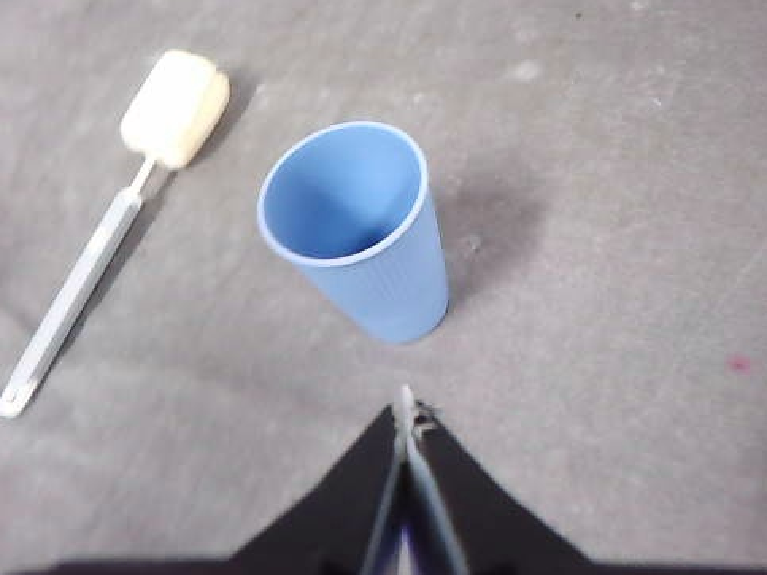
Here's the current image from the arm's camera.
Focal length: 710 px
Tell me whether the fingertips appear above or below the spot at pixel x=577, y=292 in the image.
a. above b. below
b
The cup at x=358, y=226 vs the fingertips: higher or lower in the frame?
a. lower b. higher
b
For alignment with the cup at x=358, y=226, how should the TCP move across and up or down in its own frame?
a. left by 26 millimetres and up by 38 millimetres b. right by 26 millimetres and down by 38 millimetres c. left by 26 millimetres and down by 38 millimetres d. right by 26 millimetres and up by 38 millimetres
c
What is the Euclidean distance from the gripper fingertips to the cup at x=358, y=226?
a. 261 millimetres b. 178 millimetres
a
